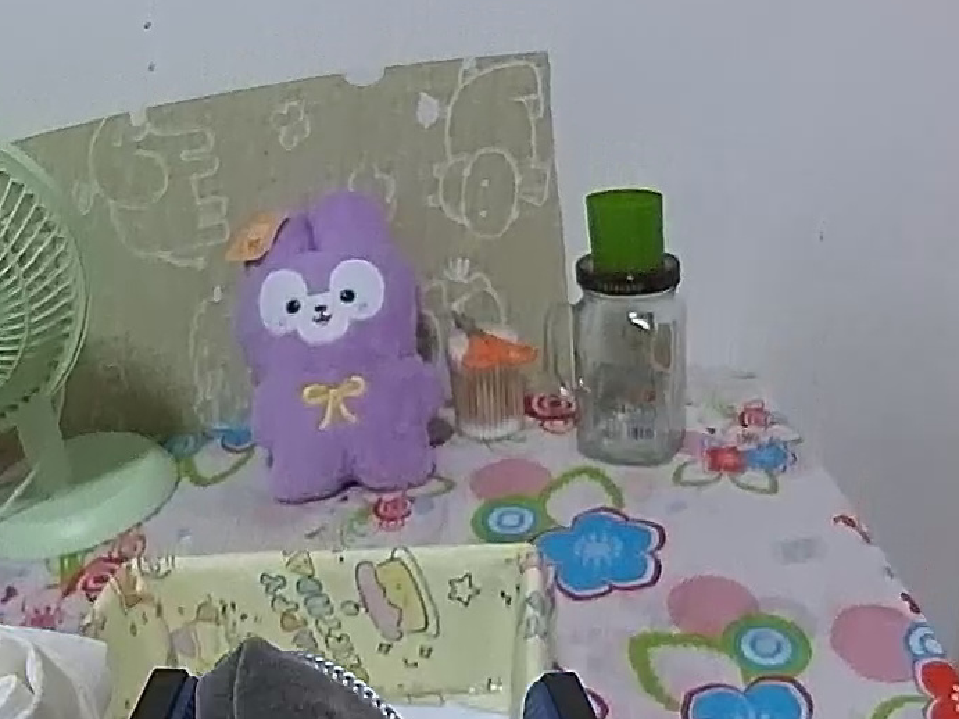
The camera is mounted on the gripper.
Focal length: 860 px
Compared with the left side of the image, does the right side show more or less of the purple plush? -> Less
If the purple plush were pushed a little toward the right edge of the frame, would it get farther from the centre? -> No
